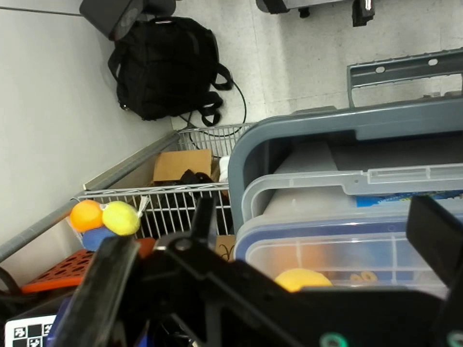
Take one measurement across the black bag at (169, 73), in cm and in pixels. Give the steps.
Physical size ≈ 34.7 cm
Opposite edges: (166, 116), (175, 17)
Size in the image = √((175 − 166)² + (116 − 17)²) = 99 px
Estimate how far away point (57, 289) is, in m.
0.627
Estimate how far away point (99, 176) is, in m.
1.007
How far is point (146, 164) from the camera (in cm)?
121.2
